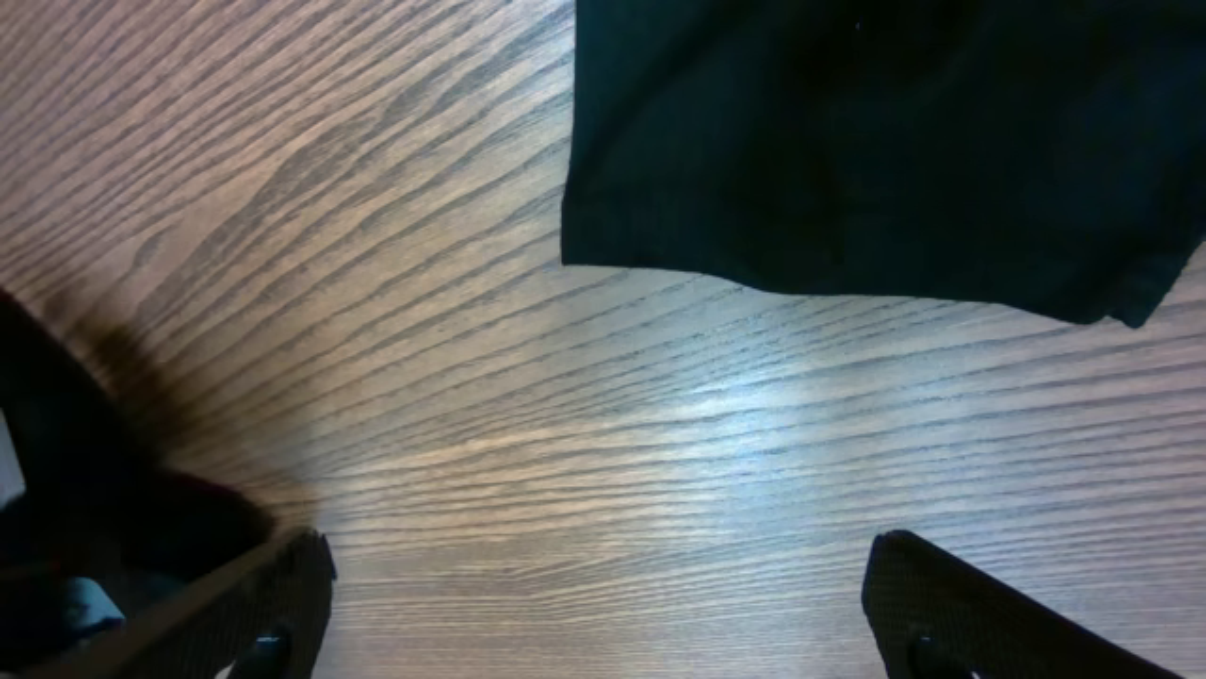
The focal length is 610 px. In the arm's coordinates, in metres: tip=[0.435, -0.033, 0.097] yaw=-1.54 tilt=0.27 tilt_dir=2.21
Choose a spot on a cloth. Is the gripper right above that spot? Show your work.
Cloth: pixel (839, 148)
Where the gripper would land: (677, 269)
Offset right in the image ≈ 0.036 m
Offset up in the image ≈ 0.040 m
Image right, in the arm's axes = (cos(yaw), sin(yaw)) = (cos(-1.54), sin(-1.54)) = (0.031, -1.000)
Image up, in the arm's axes = (-sin(yaw), cos(yaw)) = (1.000, 0.031)
Move = offset right × image right + offset up × image up = 0.036 × (0.031, -1.000) + 0.040 × (1.000, 0.031) = (0.041, -0.035) m
New position = tip + move = (0.435, -0.033) + (0.041, -0.035) = (0.476, -0.068) m
Length of the move = √(0.041² + (-0.035)²) = 0.054 m
Lined up (within 0.02 m)? 0.054 ≥ 0.02, so no
